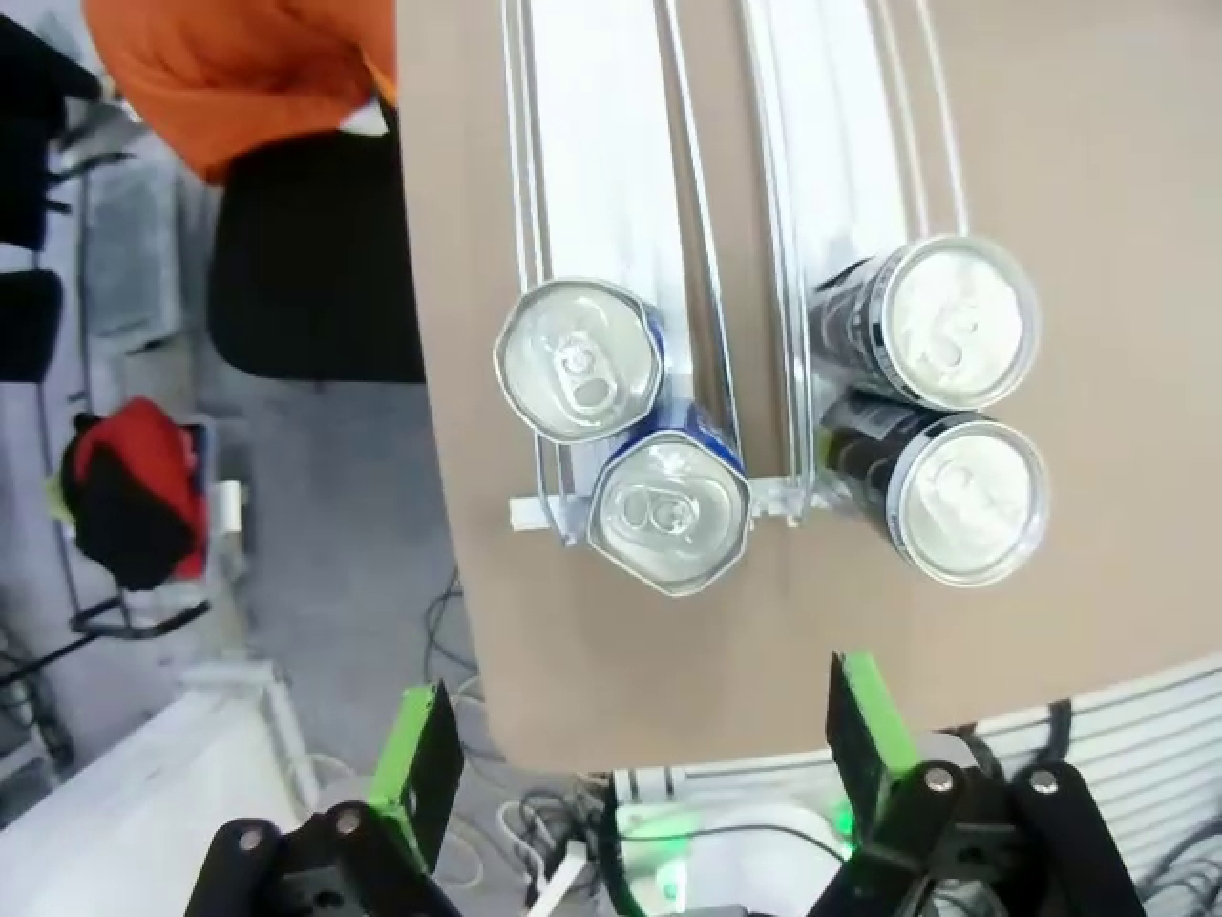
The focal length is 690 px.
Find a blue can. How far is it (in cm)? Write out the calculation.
Position in the image: (669, 505)
Opposite edges: (603, 467), (741, 553)
Span in the image = √((741 − 603)² + (553 − 467)²) = 163 px
Real span ≈ 5.2 cm
Depth = focal length × real span / span in the image = 690 × 5.2 / 163 = 22.0 cm
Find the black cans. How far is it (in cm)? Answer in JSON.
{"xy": [965, 497], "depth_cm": 20.1}
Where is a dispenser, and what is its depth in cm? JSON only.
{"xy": [611, 172], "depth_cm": 32.3}
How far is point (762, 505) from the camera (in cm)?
34.7
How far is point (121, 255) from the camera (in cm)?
111.2
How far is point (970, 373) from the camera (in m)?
0.19
